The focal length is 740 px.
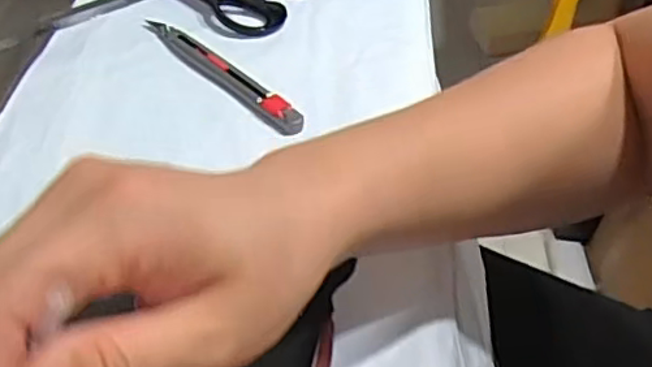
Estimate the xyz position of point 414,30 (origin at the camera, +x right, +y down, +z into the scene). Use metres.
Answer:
(0.067, -0.117, 0.570)

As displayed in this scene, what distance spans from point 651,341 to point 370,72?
0.867 feet

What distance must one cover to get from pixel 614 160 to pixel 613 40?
0.06 metres

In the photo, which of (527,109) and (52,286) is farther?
(527,109)

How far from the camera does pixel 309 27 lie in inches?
21.49

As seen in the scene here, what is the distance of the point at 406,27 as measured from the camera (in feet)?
1.87

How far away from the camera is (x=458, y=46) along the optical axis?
6.832ft

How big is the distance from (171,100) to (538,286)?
285mm

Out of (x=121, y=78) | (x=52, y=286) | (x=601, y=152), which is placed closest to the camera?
(x=52, y=286)

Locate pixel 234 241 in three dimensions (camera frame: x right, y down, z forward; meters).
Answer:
(-0.025, 0.016, 0.205)

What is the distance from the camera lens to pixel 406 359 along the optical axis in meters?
0.35

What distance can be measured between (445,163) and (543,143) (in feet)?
0.18

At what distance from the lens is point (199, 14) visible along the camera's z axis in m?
0.54

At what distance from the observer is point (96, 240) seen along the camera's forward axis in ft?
0.59

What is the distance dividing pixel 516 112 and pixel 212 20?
11.05 inches

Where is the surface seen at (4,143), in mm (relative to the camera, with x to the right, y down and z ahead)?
(-184, -23, 414)

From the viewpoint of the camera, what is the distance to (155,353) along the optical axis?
0.631ft

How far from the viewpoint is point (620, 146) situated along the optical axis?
34.9 centimetres

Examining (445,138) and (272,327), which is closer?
(272,327)

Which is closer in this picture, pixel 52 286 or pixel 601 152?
pixel 52 286

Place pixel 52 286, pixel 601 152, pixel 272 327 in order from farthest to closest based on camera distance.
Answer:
pixel 601 152, pixel 272 327, pixel 52 286

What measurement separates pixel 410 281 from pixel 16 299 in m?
0.24

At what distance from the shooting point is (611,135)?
13.57 inches
